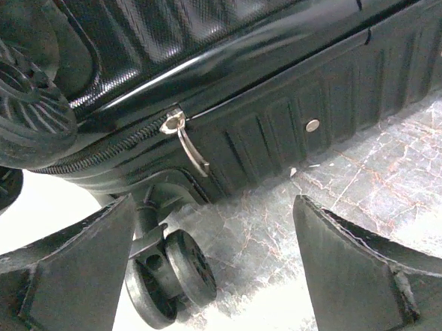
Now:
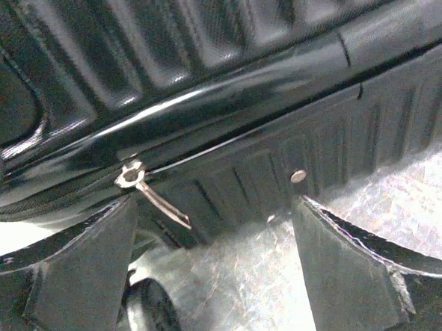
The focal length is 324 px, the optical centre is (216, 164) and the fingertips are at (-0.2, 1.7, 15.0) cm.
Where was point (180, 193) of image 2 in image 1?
[209, 142]
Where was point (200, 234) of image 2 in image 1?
[227, 187]
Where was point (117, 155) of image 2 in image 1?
[162, 104]
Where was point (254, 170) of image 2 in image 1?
[274, 119]
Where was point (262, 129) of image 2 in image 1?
[281, 77]
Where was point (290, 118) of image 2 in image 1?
[306, 65]
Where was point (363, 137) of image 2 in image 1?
[370, 84]
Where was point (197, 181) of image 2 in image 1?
[224, 130]
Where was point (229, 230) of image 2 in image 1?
[253, 184]
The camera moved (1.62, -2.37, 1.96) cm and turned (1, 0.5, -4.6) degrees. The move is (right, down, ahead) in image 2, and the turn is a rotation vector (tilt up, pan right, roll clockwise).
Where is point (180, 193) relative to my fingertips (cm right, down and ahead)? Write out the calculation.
In image 1: (209, 142)
Lens distortion: small
With the camera's turn undone = (209, 142) rotated by (-1, -0.5, 4.6) degrees = (208, 147)
Parallax in y = 147 - 193 = -46 px
Pixels from centre = 147 - 164 = -17 px
Depth = (focal length · move down - pixels from centre · move ahead) / parallax = (324 · (-2.37) - (-17) · 1.96) / (-46) = (-767.88 - (-33.32)) / (-46) = -734.56 / (-46) = 16.0 cm
Right of the camera = (x - centre x) · depth / focal length = (180 - 216) · 16.0 / 324 = -1.8 cm
Down from the camera = (y - centre y) · depth / focal length = (193 - 164) · 16.0 / 324 = 1.4 cm
From the fingertips = (right, down, depth) - fingertips = (-1.8, 1.4, 16.0) - (-0.2, 1.7, 15.0) = (-1.6, -0.3, 1.0) cm
Between the fingers? maybe
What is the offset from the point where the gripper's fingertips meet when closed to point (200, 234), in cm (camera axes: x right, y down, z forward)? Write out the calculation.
In image 1: (227, 187)
Lens distortion: small
With the camera's turn undone = (227, 187) rotated by (-1, -0.5, 4.6) degrees = (222, 193)
Parallax in y = 193 - 234 = -41 px
Pixels from centre = 193 - 164 = 29 px
Depth = (focal length · move down - pixels from centre · move ahead) / parallax = (324 · (-2.37) - 29 · 1.96) / (-41) = (-767.88 - 56.84) / (-41) = -824.72 / (-41) = 20.1 cm
Right of the camera = (x - centre x) · depth / focal length = (200 - 216) · 20.1 / 324 = -1.0 cm
Down from the camera = (y - centre y) · depth / focal length = (234 - 164) · 20.1 / 324 = 4.3 cm
From the fingertips = (right, down, depth) - fingertips = (-1.0, 4.3, 20.1) - (-0.2, 1.7, 15.0) = (-0.8, 2.6, 5.1) cm
Between the fingers? no
